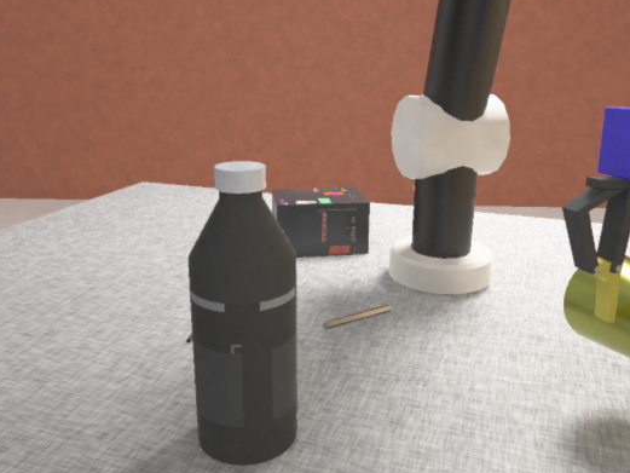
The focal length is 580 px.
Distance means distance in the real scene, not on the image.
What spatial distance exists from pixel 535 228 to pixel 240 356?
0.636 m

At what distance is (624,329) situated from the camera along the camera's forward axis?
0.373m

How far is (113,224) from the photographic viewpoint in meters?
0.865

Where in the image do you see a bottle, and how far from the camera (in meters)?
(243, 323), 0.340 meters

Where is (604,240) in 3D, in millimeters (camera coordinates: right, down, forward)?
(183, 2, 368)

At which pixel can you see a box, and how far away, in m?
(323,220), 0.721 m

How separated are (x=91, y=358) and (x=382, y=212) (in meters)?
0.550

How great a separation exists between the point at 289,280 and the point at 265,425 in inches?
3.65

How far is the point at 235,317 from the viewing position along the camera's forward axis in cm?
33.9

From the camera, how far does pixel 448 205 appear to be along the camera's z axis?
61.0 cm

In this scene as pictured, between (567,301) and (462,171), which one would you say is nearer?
(567,301)

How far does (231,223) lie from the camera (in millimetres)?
337

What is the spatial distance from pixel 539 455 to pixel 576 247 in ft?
0.448

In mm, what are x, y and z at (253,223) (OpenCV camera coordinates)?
(-36, -8, 338)

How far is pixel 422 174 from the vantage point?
0.598 metres

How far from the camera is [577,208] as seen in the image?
348 mm

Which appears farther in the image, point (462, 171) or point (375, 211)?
point (375, 211)

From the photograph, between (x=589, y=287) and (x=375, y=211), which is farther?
(x=375, y=211)

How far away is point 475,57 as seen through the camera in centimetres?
54.5
